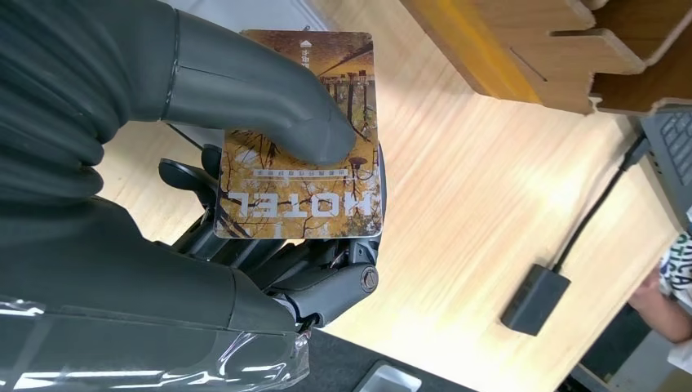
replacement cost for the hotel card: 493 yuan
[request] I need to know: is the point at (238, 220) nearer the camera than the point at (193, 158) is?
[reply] yes
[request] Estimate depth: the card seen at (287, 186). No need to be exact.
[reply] 125mm
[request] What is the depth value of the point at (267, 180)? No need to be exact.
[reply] 125mm
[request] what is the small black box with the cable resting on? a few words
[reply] the light wooden table
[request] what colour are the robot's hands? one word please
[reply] black
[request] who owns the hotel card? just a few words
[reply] can't tell from the photo
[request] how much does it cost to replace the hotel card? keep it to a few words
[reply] 493 yuan
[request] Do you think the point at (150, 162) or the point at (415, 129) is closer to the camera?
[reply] the point at (150, 162)
